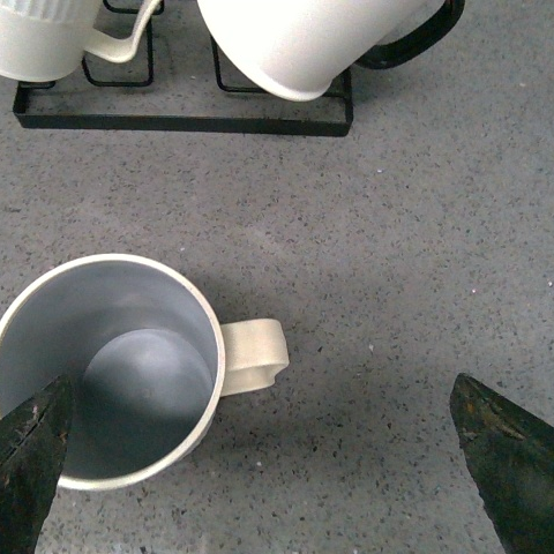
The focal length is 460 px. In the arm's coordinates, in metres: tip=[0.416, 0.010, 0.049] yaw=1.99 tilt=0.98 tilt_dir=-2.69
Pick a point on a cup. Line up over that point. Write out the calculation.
Cup: pixel (115, 322)
Where the gripper would land: (241, 454)
Gap right in the picture ≈ -0.064 m
Gap up in the picture ≈ 0.060 m
Picture right, in the arm's axes = (cos(yaw), sin(yaw)) = (cos(1.99), sin(1.99)) = (-0.407, 0.913)
Picture up, in the arm's axes = (-sin(yaw), cos(yaw)) = (-0.913, -0.407)
Move = gap right · picture right + gap up · picture up = -0.064 · (-0.407, 0.913) + 0.060 · (-0.913, -0.407) = (-0.029, -0.083) m
New position = tip + move = (0.416, 0.010) + (-0.029, -0.083) = (0.387, -0.073) m
Distance to move = √((-0.029)² + (-0.083)²) = 0.088 m
Lined up before moving (within 0.02 m)? 0.088 ≥ 0.02, so no
